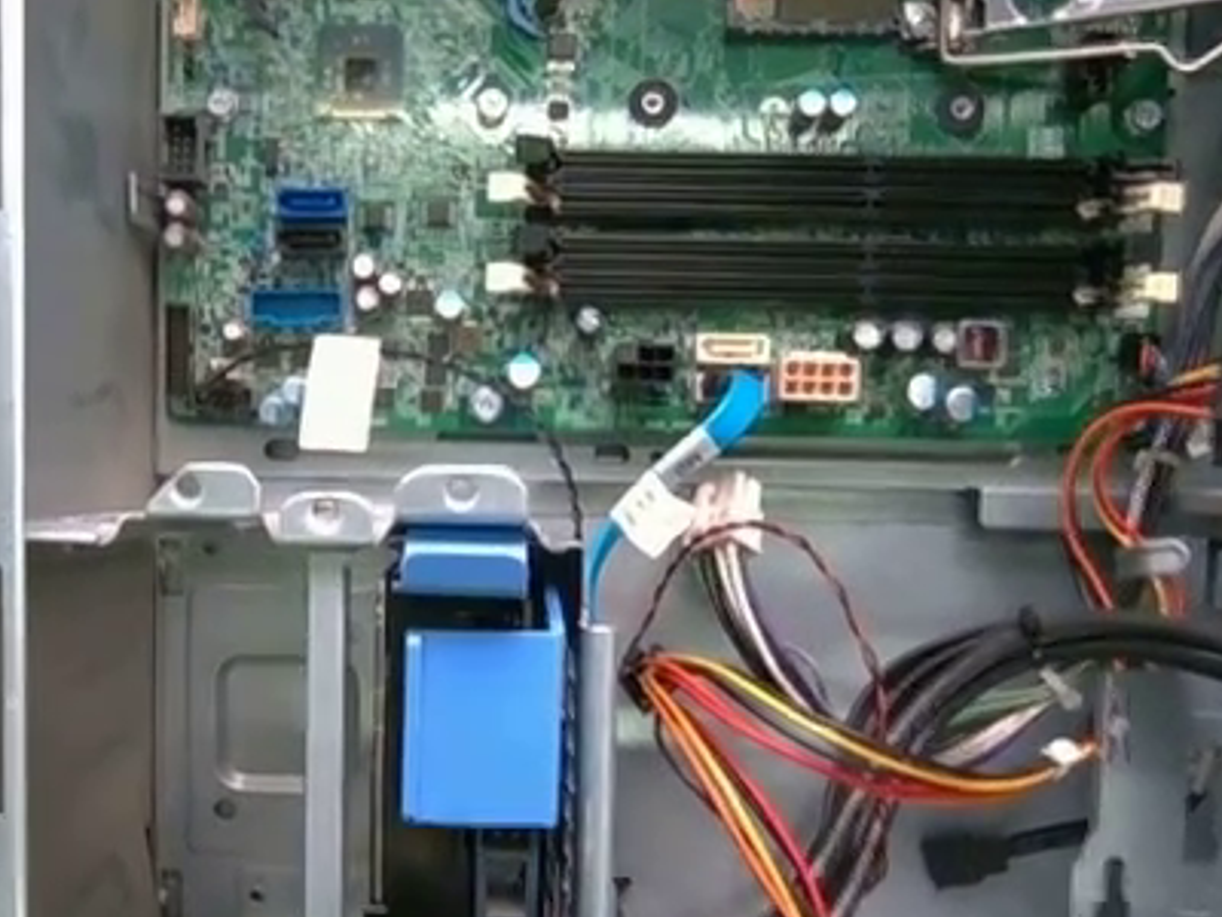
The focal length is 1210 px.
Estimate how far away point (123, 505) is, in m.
0.286
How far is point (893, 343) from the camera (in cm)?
28.9
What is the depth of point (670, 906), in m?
0.320
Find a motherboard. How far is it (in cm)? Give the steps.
Position in the image: (563, 99)
Edges: (163, 123), (1165, 123)
Apparent size = 1165 - 163 = 1002 px
Physical size ≈ 24.4 cm
Depth = focal length × physical size / apparent size = 1210 × 24.4 / 1002 = 29.5 cm
